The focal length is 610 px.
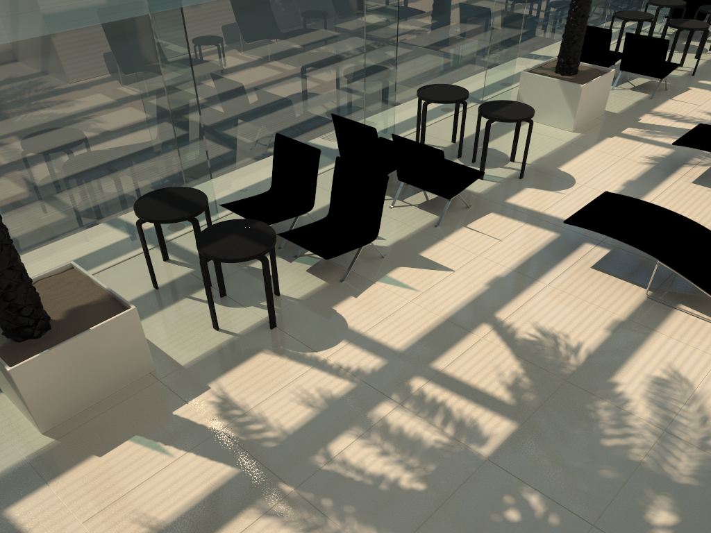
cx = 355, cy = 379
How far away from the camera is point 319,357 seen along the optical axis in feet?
17.0

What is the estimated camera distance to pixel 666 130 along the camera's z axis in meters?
8.90

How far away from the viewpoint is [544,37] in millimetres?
10343

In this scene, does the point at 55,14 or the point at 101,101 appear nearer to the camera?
the point at 55,14

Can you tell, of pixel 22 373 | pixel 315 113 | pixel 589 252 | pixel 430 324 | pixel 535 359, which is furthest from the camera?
pixel 315 113

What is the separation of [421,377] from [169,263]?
306cm

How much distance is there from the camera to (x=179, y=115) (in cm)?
589

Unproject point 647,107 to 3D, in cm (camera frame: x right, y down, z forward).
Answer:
(465, -433, 963)

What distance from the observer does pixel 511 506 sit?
13.3ft

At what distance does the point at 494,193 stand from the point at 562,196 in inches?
32.7

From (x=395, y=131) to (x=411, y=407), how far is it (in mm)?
5385

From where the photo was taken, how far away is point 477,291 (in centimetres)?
590

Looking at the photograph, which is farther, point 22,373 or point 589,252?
point 589,252

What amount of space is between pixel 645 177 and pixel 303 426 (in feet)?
19.6

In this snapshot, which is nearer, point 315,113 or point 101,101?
point 101,101

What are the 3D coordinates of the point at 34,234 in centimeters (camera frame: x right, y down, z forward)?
(-294, -132, 554)

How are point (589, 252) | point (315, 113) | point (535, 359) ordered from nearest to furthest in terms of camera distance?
1. point (535, 359)
2. point (589, 252)
3. point (315, 113)

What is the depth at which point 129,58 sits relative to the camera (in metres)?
5.44

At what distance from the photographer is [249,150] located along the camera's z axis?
22.6 feet

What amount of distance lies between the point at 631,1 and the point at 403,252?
9.76 metres

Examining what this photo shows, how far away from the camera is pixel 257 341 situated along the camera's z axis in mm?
5359

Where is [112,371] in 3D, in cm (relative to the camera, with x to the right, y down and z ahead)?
(-191, -6, 477)

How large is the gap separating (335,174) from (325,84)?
5.77 ft
